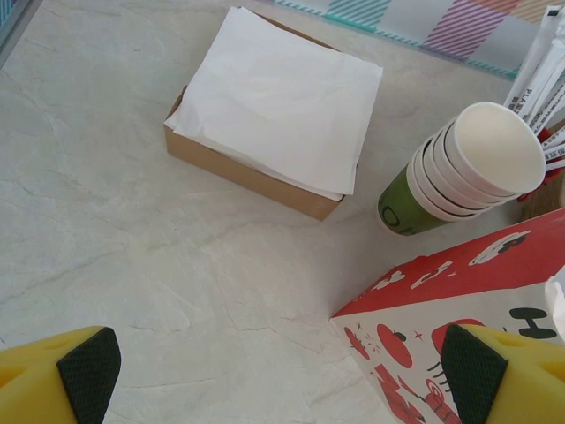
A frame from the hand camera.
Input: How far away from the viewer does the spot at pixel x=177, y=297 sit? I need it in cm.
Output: 35.8
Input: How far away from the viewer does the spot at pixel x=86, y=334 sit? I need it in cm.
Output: 8.3
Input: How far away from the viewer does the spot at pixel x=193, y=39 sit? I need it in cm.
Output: 48.0
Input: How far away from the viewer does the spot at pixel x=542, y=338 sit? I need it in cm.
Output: 14.7
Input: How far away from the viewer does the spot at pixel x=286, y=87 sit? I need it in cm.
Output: 40.4
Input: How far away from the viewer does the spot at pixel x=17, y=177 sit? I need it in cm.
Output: 36.6
